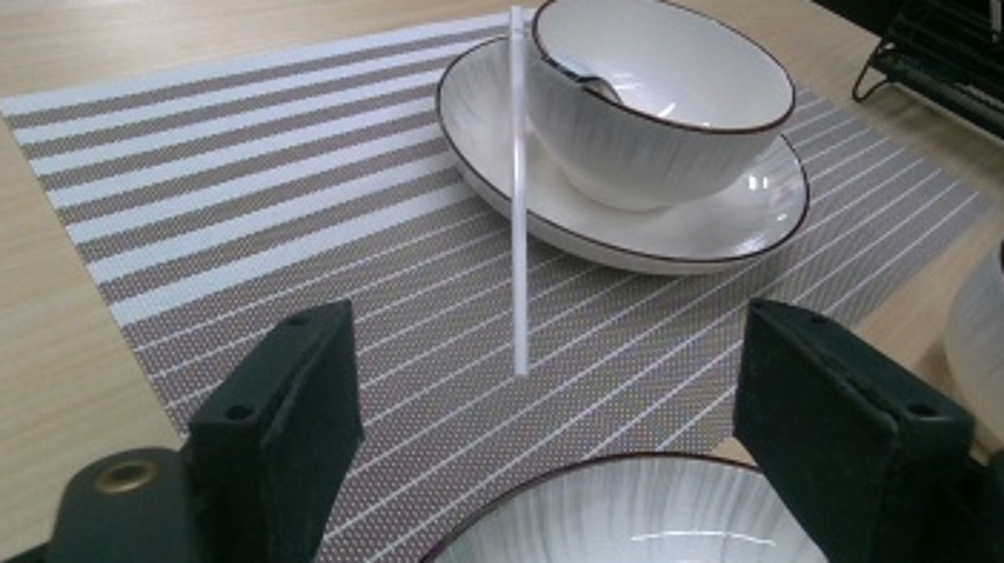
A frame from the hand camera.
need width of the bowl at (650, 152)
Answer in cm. 11 cm
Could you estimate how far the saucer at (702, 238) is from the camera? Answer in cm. 29 cm
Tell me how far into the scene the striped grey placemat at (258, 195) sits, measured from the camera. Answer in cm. 26 cm
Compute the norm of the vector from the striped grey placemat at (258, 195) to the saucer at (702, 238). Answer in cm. 20 cm
